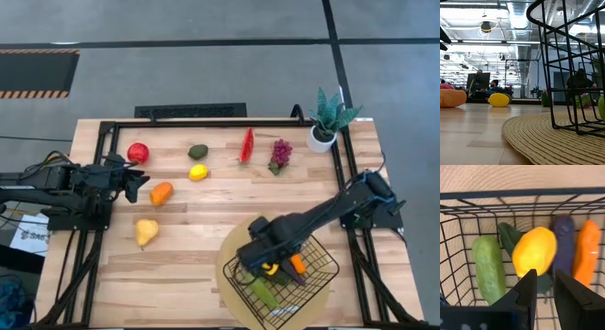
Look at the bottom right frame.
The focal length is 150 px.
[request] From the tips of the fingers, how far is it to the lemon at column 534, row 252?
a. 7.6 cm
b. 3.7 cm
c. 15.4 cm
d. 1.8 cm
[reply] a.
